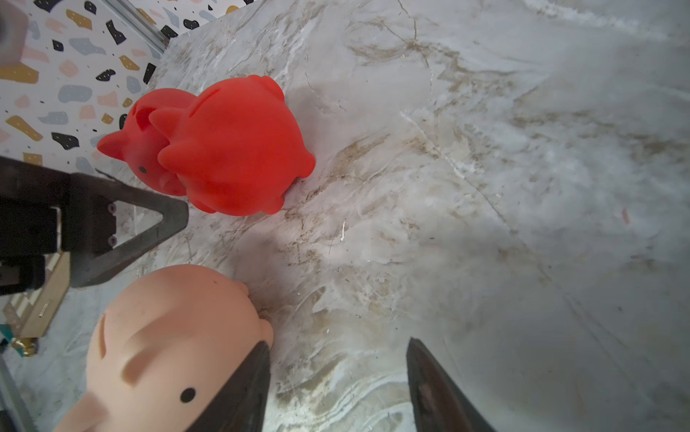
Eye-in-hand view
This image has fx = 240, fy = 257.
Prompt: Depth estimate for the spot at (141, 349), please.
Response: roughly 13.3 centimetres

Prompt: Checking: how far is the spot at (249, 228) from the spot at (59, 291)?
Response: roughly 39.8 centimetres

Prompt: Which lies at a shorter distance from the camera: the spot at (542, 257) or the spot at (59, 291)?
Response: the spot at (542, 257)

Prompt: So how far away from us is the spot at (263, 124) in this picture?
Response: roughly 19.3 centimetres

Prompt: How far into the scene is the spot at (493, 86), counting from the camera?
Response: roughly 20.2 centimetres

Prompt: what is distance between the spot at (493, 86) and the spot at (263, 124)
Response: roughly 19.0 centimetres

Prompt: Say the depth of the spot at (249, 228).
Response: roughly 26.5 centimetres

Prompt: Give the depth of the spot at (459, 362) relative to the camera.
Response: roughly 15.2 centimetres

